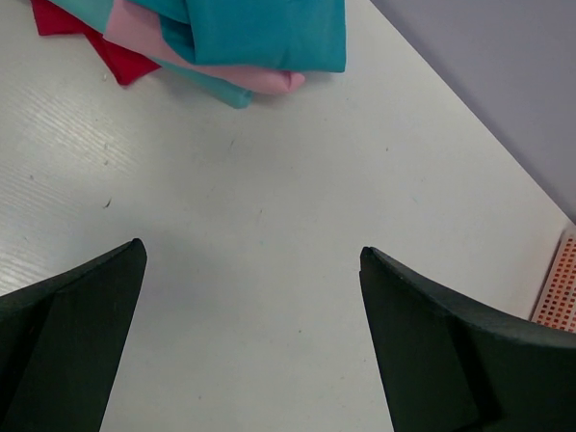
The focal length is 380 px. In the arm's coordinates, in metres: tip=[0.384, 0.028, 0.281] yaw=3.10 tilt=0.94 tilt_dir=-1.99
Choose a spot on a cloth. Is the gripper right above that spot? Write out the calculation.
Cloth: at (273, 21)
Where the gripper would land: (144, 216)
Error right in the picture: about 0.089 m
Error up in the picture: about 0.173 m
Picture right, in the arm's axes = (cos(yaw), sin(yaw)) = (cos(3.10), sin(3.10)) = (-0.999, 0.042)
Picture up, in the arm's axes = (-sin(yaw), cos(yaw)) = (-0.042, -0.999)
Move = error right * picture right + error up * picture up = 0.089 * (-0.999, 0.042) + 0.173 * (-0.042, -0.999) = (-0.096, -0.169) m
New position = tip + move = (0.384, 0.028) + (-0.096, -0.169) = (0.288, -0.141) m
Length of the move = sqrt((-0.096)^2 + (-0.169)^2) = 0.194 m
Lined up (within 0.02 m)? 0.194 >= 0.02, so no
